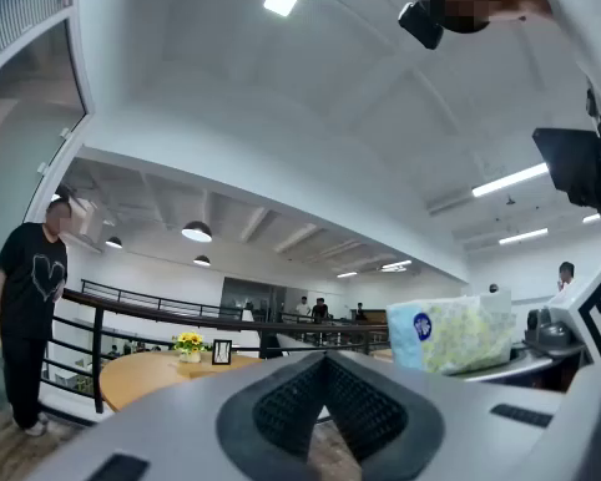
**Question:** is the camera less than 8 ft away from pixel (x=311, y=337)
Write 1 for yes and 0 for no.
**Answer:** 0

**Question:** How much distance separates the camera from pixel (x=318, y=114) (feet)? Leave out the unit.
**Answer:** 7.8

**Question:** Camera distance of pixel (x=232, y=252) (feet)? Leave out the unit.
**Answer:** 19.5

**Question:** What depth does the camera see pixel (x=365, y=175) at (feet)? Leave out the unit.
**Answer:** 8.5

